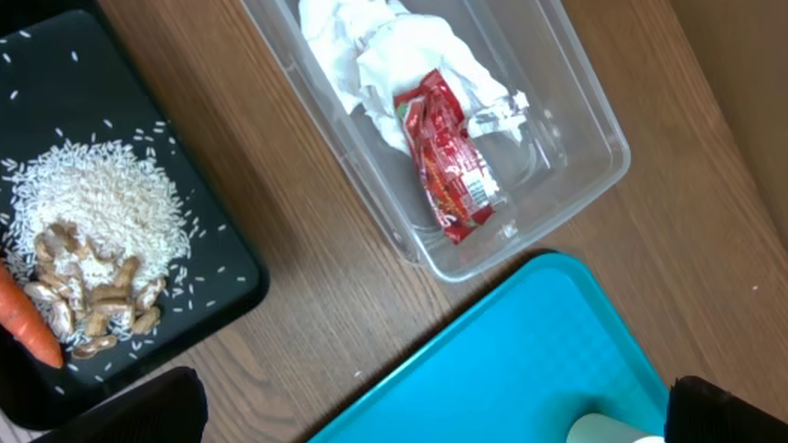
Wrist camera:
**Question:** need to line the fingers up with the black tray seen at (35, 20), which way, left or right?
**Answer:** Left.

**Question:** Is the red wrapper left or right of the gripper, and by how much (cm)? Round it.
**Answer:** Right: 2 centimetres.

**Question:** Tell me the along-axis distance from the gripper's tips to the black tray. (Unit: cm) Round it.
**Answer:** About 31 centimetres.

**Question:** How big a vertical shift, in the tool frame, aims the gripper at the black tray (cm)? Round it.
**Answer:** Up: 5 centimetres.

**Question:** Along the approach vector, what's the offset from the TCP to the red wrapper (cm)? Round it.
**Answer:** About 30 centimetres.

